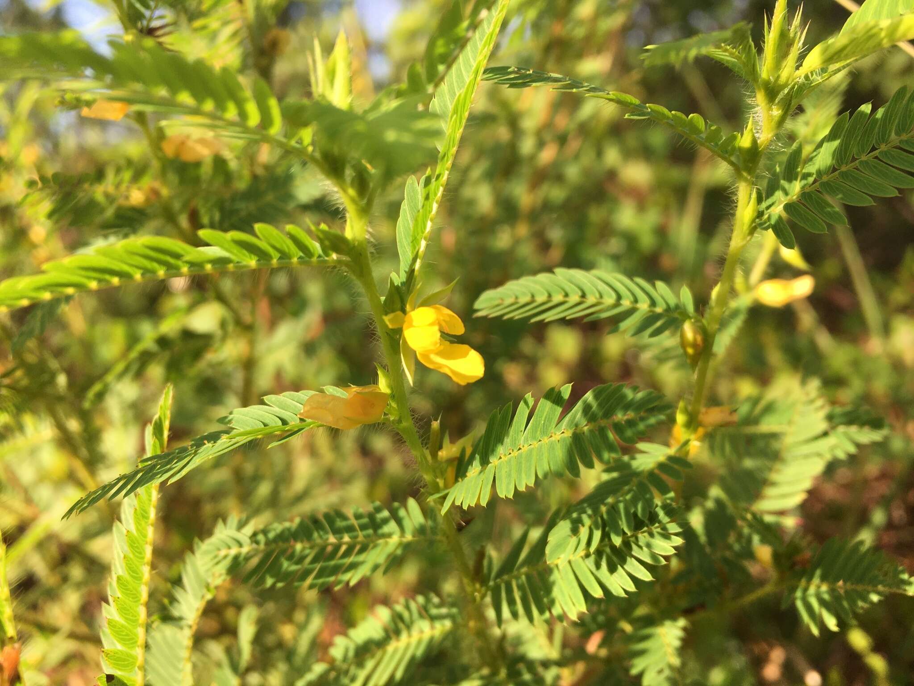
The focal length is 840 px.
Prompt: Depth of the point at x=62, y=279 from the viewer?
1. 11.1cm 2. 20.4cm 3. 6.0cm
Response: 1

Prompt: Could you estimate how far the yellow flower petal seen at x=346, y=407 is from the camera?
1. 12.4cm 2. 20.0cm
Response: 1

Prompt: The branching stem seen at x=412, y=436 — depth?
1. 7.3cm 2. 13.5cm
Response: 2

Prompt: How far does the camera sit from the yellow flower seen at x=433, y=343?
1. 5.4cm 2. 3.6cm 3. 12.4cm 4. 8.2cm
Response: 3

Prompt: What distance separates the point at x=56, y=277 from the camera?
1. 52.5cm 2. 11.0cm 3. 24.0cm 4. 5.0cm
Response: 2

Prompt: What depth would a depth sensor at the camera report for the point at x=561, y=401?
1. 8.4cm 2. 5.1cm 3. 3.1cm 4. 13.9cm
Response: 4

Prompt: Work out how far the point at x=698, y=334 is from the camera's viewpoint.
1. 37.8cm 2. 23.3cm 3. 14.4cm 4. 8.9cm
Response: 3

